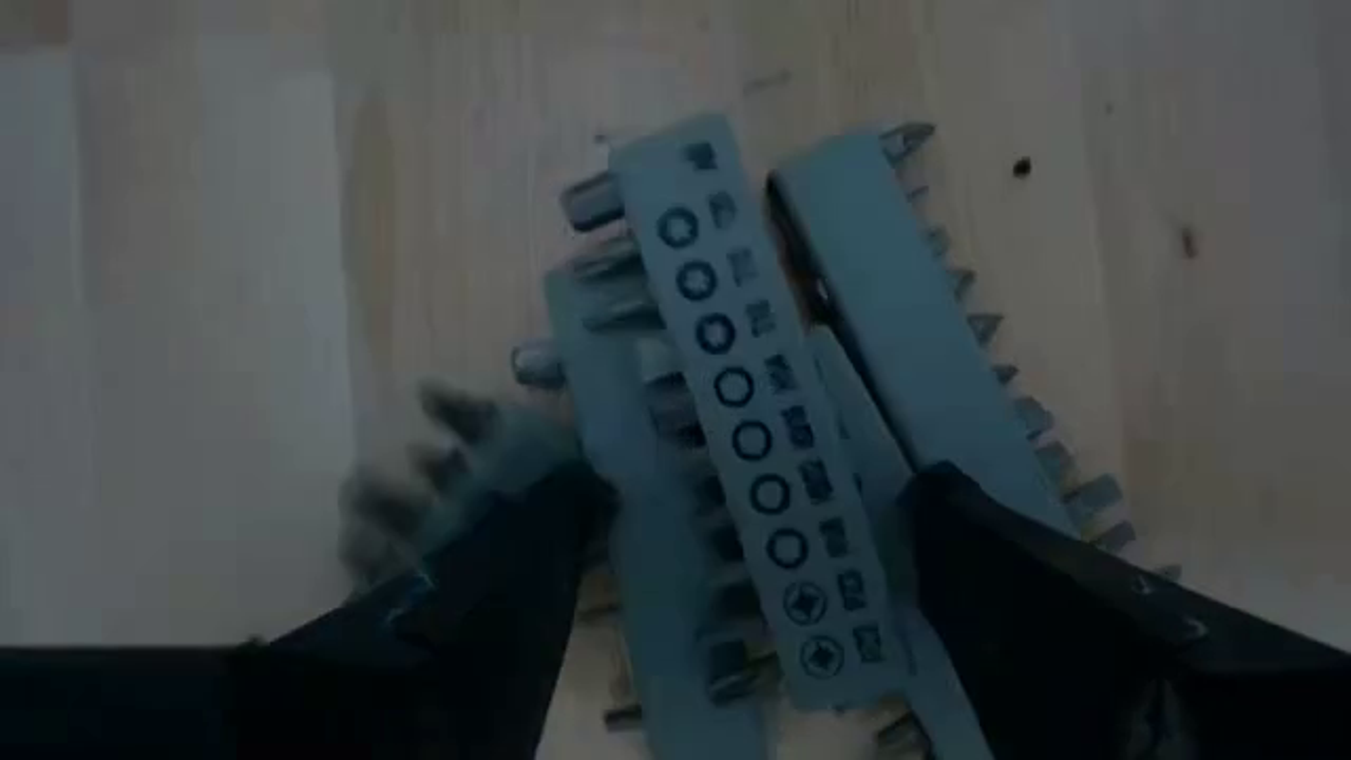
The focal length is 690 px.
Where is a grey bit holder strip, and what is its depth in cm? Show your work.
Pixel: (710, 256)
Endpoints: (666, 131), (863, 701)
Span in the image = √((863 − 666)² + (701 − 131)²) = 603 px
Actual span ≈ 8.8 cm
Distance from the camera = focal length × actual span / span in the image = 690 × 8.8 / 603 = 10.1 cm
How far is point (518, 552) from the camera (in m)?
0.076
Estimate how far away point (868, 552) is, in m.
0.099
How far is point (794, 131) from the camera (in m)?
0.119
